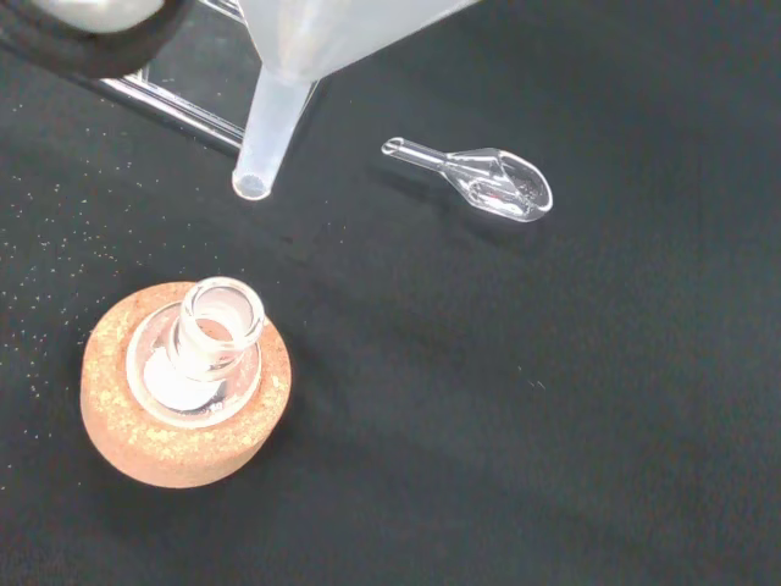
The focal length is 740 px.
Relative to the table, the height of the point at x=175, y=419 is 3 cm.
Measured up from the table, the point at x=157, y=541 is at 0 cm.
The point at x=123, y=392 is 3 cm above the table.
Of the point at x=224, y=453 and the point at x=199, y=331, the point at x=224, y=453 is lower.
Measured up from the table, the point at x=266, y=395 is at 3 cm.
